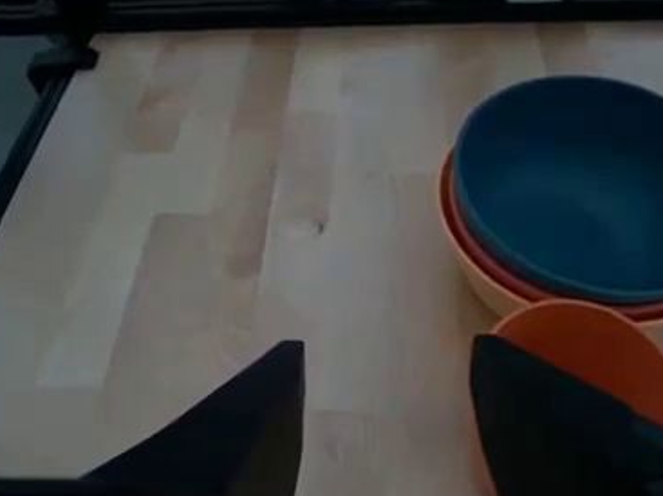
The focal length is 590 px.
Prompt: Sideways adjustment for the orange bowl at <501, 291>? Reply in plain English.
Response: Lining my fingers up with the orange bowl at <501, 291> takes a sideways move of 7.4 cm right.

Prompt: Along the approach axis only, how far from the fingertips to the orange bowl at <501, 291>? Reply in plain English.
Response: The fingertips would draw even with the orange bowl at <501, 291> after a forward move of 16.9 cm.

